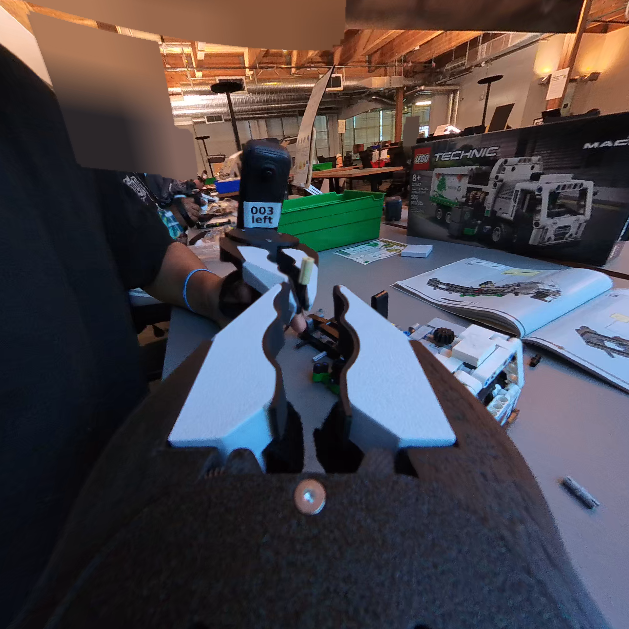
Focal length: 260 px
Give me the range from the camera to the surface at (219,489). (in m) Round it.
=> 0.05
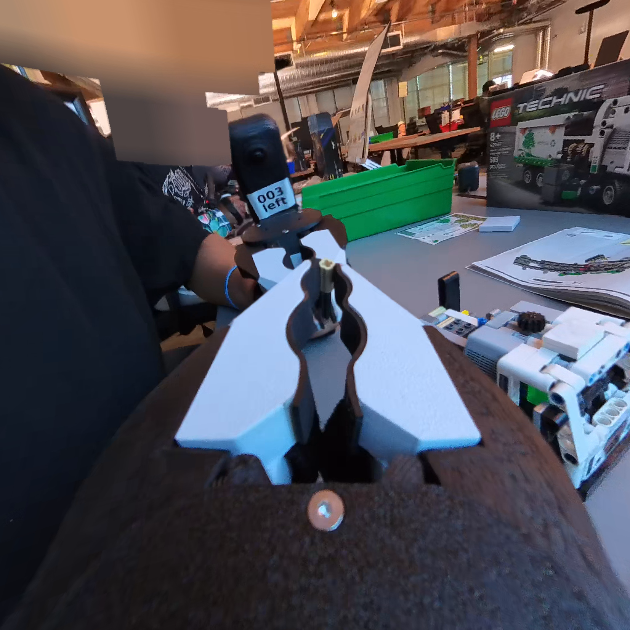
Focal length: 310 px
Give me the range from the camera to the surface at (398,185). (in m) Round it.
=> 0.56
